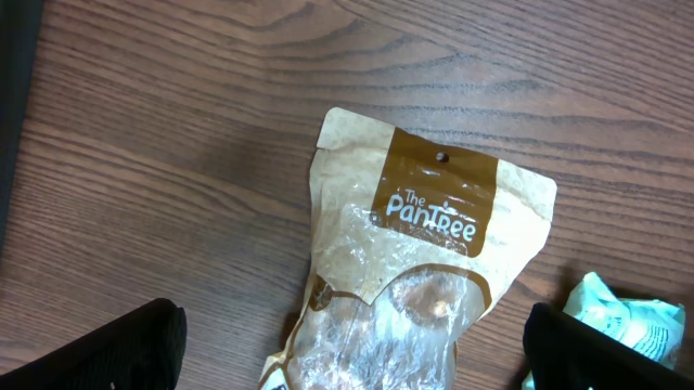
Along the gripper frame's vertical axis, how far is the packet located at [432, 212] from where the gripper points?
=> down 1.1 in
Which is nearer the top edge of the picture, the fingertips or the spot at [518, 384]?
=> the fingertips
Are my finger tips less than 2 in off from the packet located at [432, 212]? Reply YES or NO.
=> NO
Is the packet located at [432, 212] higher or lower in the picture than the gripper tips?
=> higher
